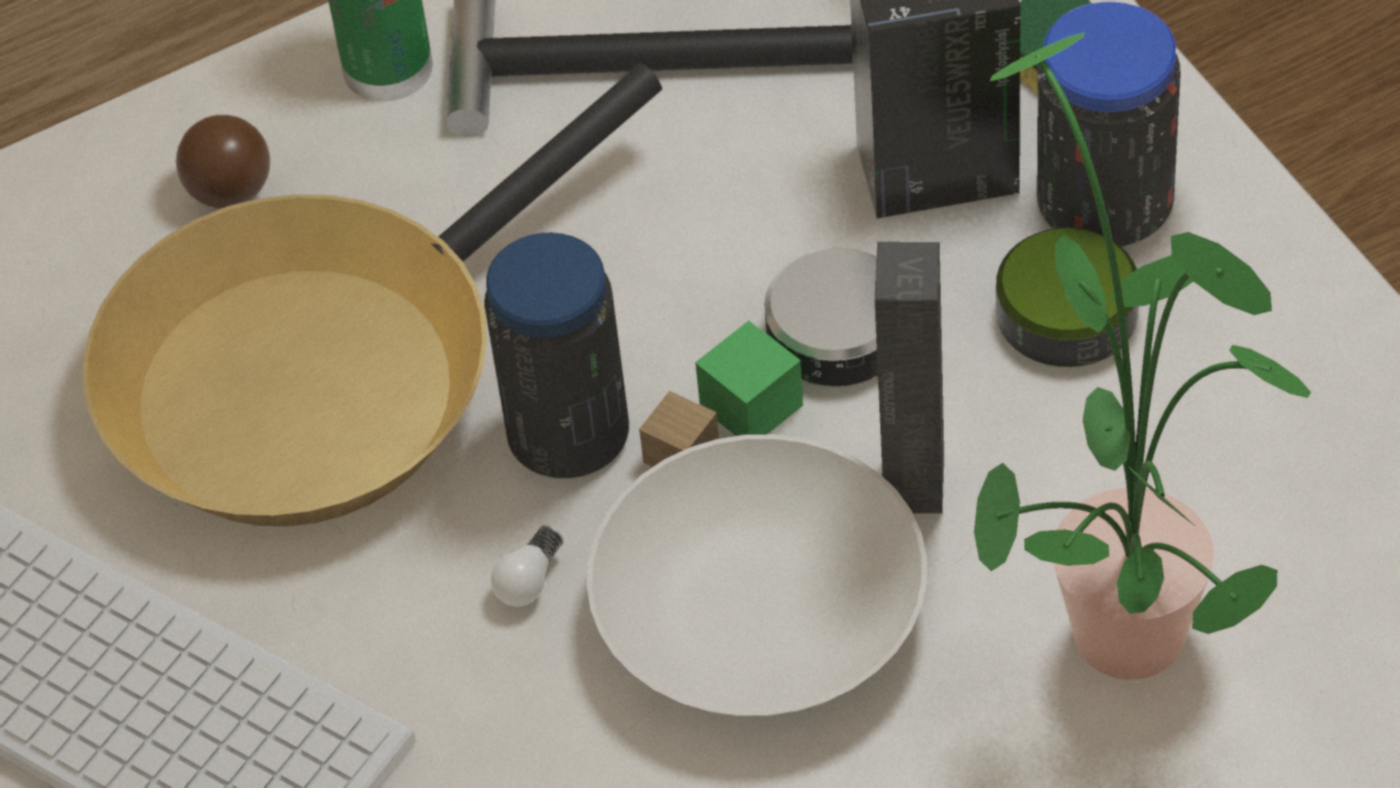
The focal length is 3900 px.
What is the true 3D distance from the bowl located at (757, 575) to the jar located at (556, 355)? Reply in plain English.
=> It's about 0.17 metres.
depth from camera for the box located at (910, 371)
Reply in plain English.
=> That's 2.14 metres.
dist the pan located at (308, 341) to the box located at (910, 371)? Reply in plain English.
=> Looks like 0.41 metres.
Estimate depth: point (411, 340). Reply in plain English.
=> Close to 2.35 metres.
